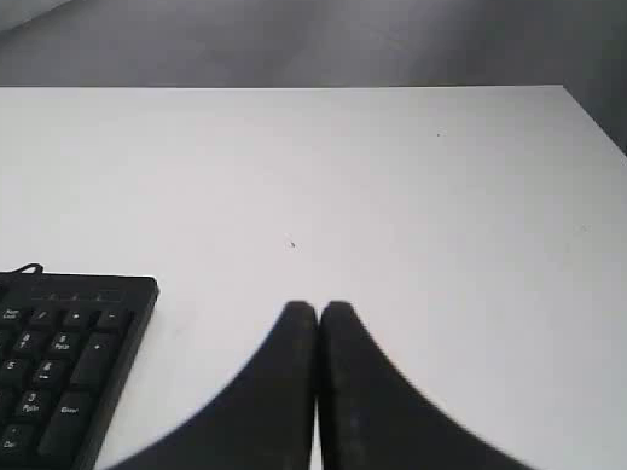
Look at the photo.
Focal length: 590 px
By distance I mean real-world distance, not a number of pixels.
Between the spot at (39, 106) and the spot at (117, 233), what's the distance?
26.0 centimetres.
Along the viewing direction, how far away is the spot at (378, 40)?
87.3 centimetres.
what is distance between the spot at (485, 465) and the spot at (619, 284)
37.6 centimetres.
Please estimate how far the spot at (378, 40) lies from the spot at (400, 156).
40.8 centimetres.
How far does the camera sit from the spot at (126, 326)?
33.2 centimetres.
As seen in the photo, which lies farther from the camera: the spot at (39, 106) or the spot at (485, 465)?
The spot at (39, 106).
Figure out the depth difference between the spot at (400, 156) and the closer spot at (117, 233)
9.4 centimetres.
